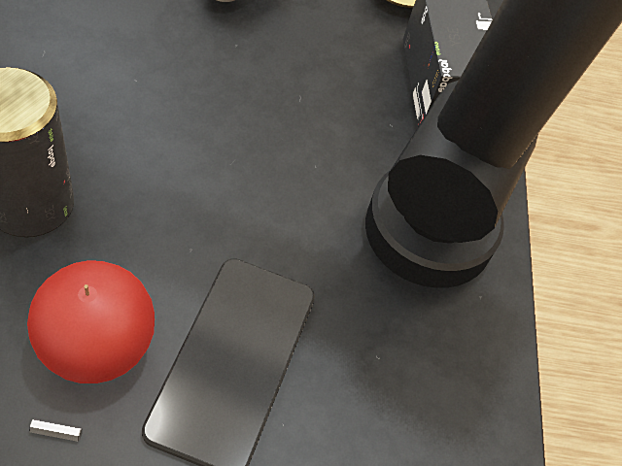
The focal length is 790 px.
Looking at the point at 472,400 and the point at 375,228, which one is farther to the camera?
the point at 375,228

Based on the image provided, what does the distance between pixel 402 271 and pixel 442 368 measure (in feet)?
0.269

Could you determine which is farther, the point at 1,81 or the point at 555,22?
the point at 1,81

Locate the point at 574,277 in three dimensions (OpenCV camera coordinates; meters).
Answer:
(0.597, 0.100, 1.797)

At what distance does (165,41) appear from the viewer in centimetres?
74.8

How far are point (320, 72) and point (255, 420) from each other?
354mm

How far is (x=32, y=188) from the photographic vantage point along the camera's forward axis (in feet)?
1.841

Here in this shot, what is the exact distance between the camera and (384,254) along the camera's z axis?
63.3cm

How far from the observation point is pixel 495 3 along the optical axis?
33.46 inches

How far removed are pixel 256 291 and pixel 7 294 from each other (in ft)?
0.599

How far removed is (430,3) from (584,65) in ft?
0.933

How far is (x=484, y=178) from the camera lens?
20.93 inches

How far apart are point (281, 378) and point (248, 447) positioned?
0.056 metres

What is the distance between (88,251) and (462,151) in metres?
0.292

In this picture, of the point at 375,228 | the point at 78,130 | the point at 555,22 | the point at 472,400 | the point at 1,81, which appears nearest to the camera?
the point at 555,22

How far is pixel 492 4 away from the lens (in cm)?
84.8

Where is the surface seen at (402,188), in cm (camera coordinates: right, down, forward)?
(6.6, -3.2, 57.2)

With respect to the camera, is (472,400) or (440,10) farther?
(440,10)

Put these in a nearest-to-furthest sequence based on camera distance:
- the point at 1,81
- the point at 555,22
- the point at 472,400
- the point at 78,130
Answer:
1. the point at 555,22
2. the point at 1,81
3. the point at 472,400
4. the point at 78,130

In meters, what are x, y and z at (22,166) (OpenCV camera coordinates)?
(-0.195, -0.045, 0.538)

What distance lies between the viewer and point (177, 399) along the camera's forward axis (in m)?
0.549

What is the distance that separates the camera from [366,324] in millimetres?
612

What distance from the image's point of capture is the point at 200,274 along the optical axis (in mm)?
615
